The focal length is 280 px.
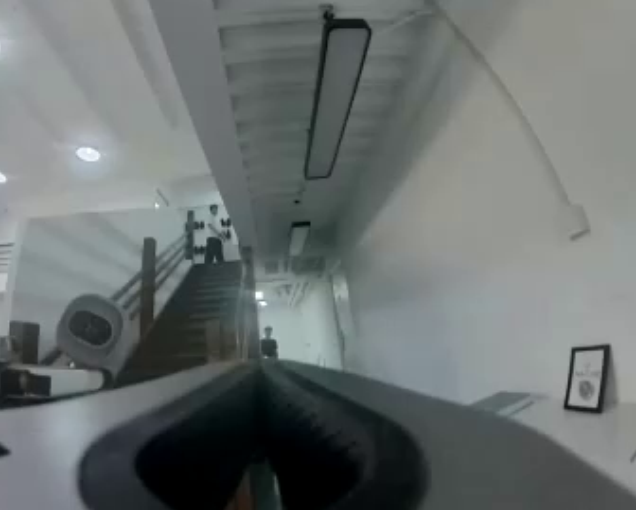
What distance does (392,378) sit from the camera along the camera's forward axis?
2606 mm

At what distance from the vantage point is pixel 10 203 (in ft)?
16.068

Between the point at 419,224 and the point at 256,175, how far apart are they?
150.9 centimetres

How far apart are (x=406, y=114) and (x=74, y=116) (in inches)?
214.33

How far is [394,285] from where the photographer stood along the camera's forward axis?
2.434 m

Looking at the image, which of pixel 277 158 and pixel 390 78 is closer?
pixel 390 78

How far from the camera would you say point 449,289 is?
5.432 ft

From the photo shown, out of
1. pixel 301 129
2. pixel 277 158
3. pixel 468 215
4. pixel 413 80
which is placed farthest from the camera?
pixel 277 158

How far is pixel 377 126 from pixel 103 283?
122.05 inches

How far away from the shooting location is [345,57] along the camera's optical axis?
1084mm

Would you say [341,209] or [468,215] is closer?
[468,215]

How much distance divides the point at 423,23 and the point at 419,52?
17.1cm

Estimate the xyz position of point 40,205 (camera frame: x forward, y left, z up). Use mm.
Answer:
(4978, 6848, 1033)

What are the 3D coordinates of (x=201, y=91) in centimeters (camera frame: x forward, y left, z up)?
(127.7, 59.9, 87.0)

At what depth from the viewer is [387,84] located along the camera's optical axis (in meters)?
1.747

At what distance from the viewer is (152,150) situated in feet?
16.341

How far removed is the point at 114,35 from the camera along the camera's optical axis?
8.289 feet

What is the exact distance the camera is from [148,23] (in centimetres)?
256.9

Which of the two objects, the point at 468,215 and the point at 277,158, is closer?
the point at 468,215

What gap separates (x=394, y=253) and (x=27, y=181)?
815.2cm

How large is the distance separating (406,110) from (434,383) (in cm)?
182.0

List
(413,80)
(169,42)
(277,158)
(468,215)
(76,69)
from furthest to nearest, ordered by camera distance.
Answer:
(76,69)
(277,158)
(413,80)
(468,215)
(169,42)

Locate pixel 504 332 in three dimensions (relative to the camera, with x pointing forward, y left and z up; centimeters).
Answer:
(122.6, -84.4, -36.0)
